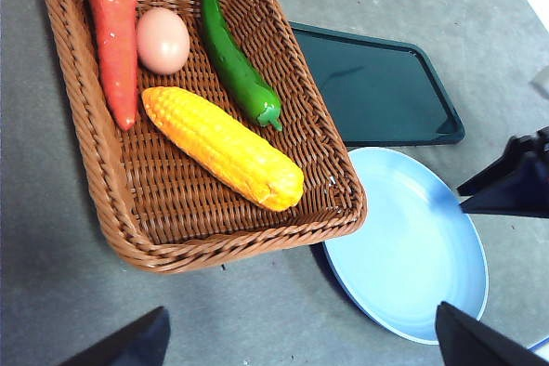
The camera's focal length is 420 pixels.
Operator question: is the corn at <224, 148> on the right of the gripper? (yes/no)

no

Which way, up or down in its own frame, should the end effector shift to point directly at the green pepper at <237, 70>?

up

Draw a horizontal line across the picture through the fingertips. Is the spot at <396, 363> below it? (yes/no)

yes

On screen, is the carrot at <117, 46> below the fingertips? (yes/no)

no

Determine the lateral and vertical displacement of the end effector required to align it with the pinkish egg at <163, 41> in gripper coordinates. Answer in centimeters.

11.2 left and 8.2 up

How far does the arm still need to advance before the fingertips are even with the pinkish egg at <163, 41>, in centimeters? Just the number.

25.6

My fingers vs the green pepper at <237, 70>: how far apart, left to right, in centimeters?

6.0 left

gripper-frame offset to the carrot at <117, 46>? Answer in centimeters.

13.9 left, 7.7 up and 23.3 forward

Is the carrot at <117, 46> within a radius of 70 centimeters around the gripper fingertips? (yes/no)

yes

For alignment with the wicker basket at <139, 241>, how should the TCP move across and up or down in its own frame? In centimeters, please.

9.2 left and 2.5 down

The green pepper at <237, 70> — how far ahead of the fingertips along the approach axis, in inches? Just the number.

11.5

